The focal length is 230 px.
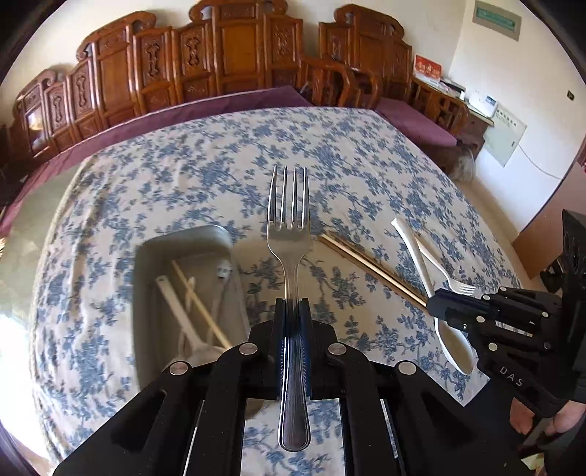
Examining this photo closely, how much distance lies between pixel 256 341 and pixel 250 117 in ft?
2.000

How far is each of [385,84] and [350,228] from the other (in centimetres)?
142.4

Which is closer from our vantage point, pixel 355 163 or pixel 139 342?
pixel 139 342

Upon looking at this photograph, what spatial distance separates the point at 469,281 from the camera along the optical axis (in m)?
0.296

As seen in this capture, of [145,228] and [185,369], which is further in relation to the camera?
[145,228]

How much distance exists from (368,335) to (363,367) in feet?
0.652

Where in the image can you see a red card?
[427,69]

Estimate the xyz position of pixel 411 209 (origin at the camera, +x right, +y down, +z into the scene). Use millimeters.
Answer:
(222, -74, 375)

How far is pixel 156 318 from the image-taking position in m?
0.231

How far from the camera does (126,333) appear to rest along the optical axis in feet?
0.703

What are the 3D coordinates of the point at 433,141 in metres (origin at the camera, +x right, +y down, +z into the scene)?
(0.698, -0.534, 0.865)

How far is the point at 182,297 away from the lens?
0.826 ft

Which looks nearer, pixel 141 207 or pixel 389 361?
pixel 389 361

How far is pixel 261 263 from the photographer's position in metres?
0.290

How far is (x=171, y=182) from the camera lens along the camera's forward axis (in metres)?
0.369

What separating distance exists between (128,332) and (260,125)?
52.5 cm

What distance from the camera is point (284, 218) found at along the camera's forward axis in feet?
0.498

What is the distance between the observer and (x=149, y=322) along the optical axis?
0.213 m
